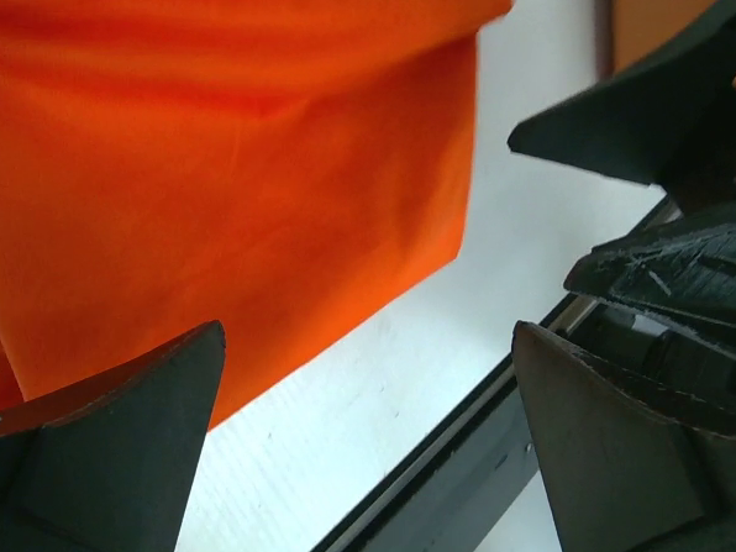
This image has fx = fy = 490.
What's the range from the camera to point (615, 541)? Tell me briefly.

Approximately 9 cm.

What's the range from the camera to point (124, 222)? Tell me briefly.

Approximately 17 cm.

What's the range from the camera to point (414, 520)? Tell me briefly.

Approximately 39 cm.

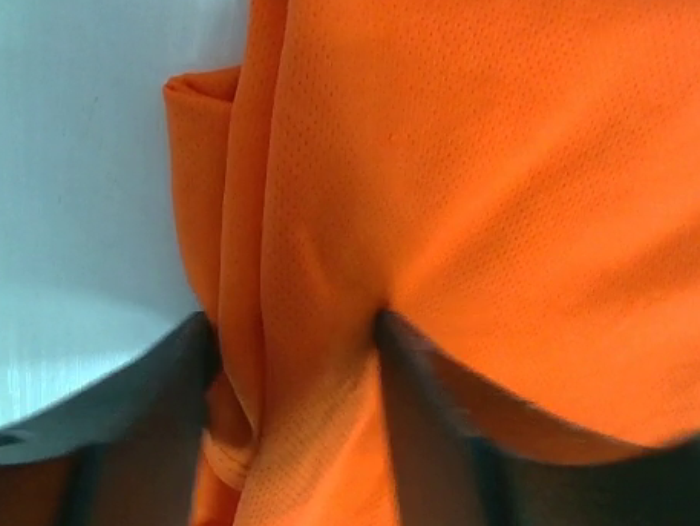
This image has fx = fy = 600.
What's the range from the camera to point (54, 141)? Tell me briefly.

Approximately 12 cm.

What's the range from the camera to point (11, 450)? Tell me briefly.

Approximately 6 cm.

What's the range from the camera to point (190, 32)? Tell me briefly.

Approximately 12 cm.

